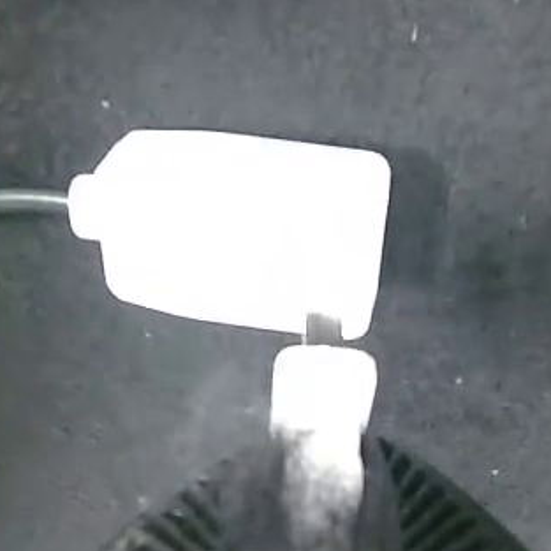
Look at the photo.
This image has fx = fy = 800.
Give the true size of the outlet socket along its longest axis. Roughly 5.6 centimeters at its longest.
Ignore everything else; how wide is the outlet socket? Close to 3.3 centimeters.
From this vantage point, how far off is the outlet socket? Depth: 13.5 centimeters.
